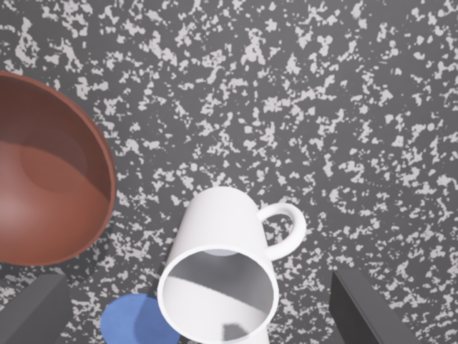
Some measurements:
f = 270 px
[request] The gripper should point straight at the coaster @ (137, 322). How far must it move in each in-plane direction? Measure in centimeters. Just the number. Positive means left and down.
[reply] 9.6, 18.5
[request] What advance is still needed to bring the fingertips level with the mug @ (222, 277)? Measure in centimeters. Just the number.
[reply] 13.5
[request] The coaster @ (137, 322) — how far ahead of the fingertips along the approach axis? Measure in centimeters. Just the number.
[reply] 17.5
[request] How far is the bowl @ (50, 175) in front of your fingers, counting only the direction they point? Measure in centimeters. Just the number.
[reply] 17.3
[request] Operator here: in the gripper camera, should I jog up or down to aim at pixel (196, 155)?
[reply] up
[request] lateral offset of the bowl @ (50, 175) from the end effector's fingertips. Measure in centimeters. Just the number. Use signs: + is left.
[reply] 16.5
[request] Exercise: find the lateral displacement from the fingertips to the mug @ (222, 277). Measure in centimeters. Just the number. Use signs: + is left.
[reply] -0.7
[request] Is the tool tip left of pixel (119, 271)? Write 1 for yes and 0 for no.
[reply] 0
